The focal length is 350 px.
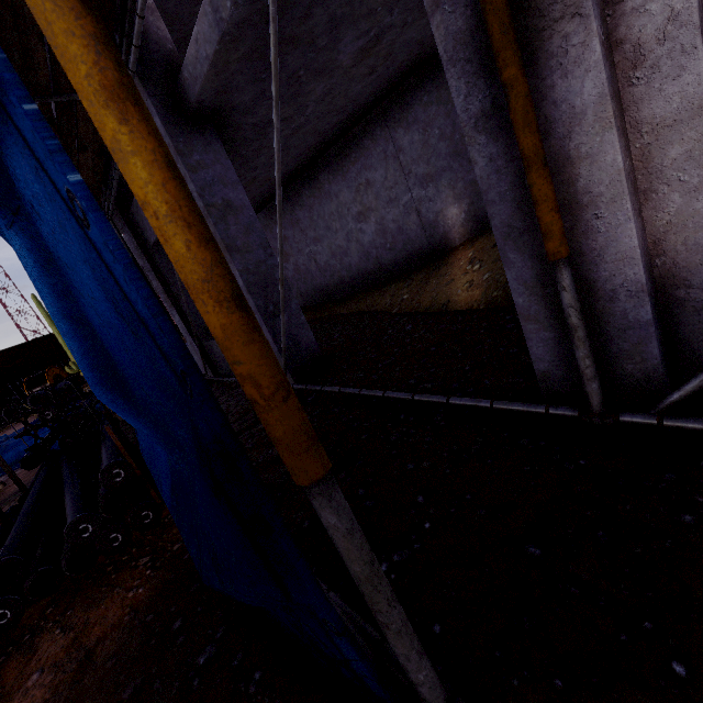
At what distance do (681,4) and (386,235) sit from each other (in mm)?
6841

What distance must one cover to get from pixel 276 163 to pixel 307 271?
26.9 feet

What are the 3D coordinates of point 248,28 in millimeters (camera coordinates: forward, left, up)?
(3188, 931, 2933)

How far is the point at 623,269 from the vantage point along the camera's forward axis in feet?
5.27

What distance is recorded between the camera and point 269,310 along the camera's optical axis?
4770 millimetres

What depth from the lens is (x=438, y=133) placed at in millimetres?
6023

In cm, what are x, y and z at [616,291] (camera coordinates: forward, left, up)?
(167, -126, 28)

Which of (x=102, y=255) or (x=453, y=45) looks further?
(x=453, y=45)

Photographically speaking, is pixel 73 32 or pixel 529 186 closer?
pixel 73 32

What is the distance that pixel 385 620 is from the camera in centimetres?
89

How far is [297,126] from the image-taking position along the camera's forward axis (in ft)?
19.2

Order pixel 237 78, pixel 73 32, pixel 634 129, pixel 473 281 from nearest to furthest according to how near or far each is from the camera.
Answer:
pixel 73 32 < pixel 634 129 < pixel 237 78 < pixel 473 281

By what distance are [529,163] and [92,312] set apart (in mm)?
1762

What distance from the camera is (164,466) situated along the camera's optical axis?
2658 mm

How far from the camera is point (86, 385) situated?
86.6ft

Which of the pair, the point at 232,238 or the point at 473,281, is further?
the point at 473,281

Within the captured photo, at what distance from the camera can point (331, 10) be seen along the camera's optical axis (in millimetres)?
3441

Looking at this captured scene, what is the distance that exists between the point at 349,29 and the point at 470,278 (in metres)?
3.32

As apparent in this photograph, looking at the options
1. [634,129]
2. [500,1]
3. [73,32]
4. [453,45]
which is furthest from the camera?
[453,45]

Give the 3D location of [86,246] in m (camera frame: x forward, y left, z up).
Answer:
(0.77, 0.58, 0.23)

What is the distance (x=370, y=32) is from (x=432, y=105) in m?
2.14

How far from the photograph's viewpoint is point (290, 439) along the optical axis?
737 mm

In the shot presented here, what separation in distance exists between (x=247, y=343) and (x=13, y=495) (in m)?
7.78
